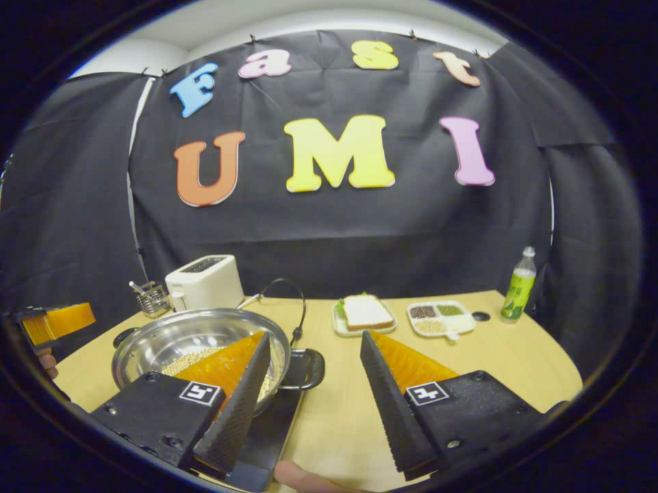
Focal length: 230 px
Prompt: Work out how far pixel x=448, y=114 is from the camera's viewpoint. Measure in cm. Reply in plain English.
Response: Approximately 58.8 cm.

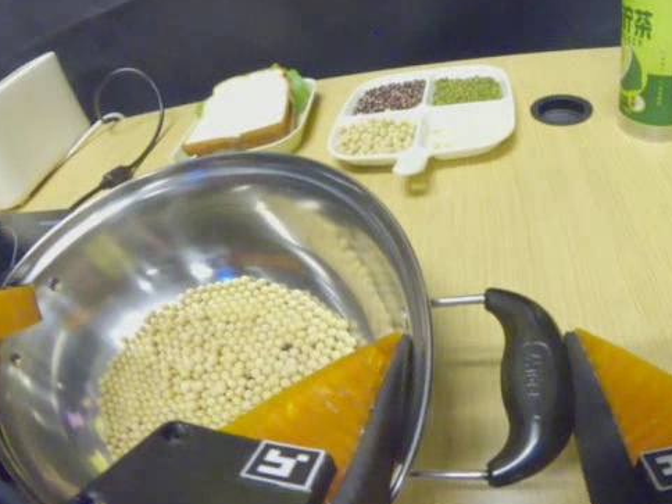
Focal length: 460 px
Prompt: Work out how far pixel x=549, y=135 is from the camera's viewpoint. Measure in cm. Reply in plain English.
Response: Approximately 30.5 cm.

